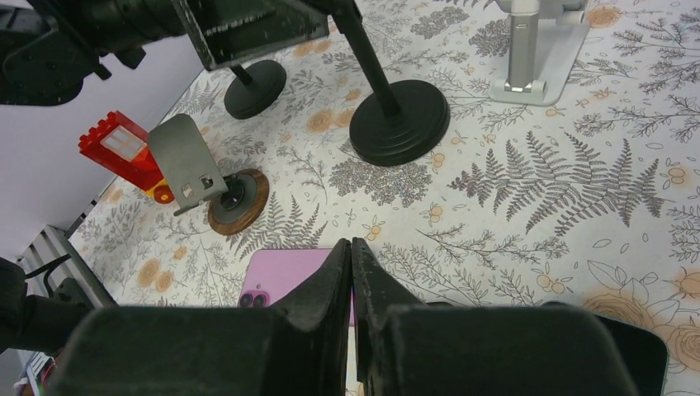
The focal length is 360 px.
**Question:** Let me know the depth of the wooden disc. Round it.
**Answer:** The camera is 17 inches from the wooden disc.

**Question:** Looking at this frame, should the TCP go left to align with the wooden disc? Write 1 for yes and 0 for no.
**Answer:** 1

